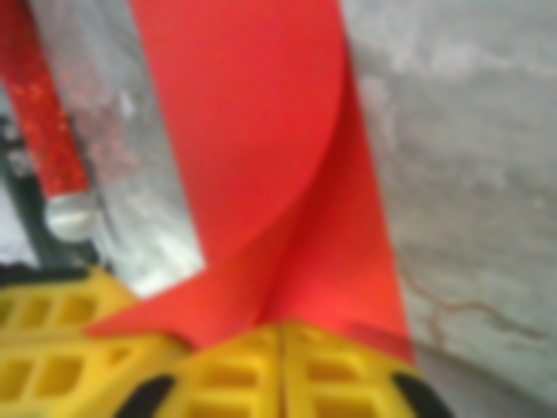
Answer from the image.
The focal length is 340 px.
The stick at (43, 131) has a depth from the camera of 31.4 centimeters.
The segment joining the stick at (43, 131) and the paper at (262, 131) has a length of 30.5 centimeters.
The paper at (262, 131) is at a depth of 10.4 centimeters.
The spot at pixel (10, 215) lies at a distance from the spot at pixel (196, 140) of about 64.8 centimeters.
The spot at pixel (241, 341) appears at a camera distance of 7.8 centimeters.
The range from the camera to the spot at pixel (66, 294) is 10.5 centimeters.
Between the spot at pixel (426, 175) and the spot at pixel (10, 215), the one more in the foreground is the spot at pixel (426, 175).
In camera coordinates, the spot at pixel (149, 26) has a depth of 14.1 centimeters.
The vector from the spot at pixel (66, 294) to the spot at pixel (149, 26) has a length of 11.0 centimeters.
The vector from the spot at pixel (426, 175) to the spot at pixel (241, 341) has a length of 5.5 centimeters.
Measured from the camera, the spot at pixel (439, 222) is 7.1 centimeters away.
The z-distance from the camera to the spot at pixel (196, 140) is 14.0 centimeters.
